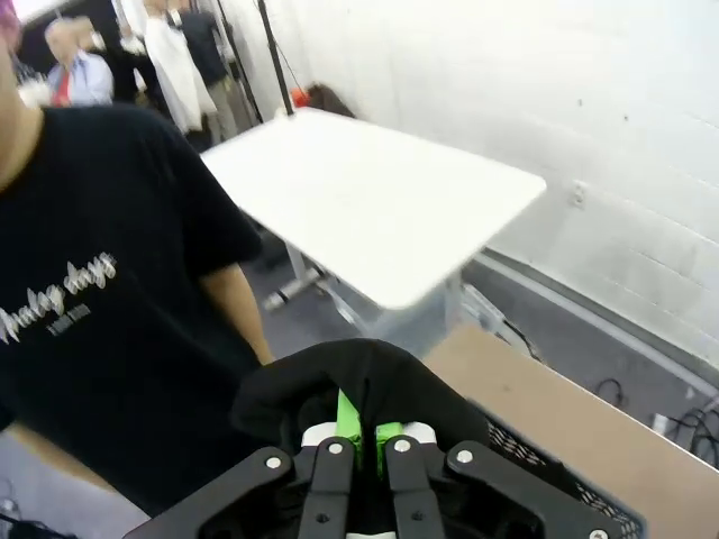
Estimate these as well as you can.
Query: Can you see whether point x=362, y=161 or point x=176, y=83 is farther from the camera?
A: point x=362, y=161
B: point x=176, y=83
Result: B
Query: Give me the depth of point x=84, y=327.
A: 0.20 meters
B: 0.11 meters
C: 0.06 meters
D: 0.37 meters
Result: D
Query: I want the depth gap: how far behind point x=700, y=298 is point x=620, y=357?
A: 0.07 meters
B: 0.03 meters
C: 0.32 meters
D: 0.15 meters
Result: C
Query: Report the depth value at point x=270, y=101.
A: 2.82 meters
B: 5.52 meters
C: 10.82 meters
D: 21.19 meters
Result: A
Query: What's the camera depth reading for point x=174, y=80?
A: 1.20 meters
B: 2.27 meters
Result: B
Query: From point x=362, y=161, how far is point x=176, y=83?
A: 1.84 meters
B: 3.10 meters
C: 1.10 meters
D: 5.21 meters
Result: A
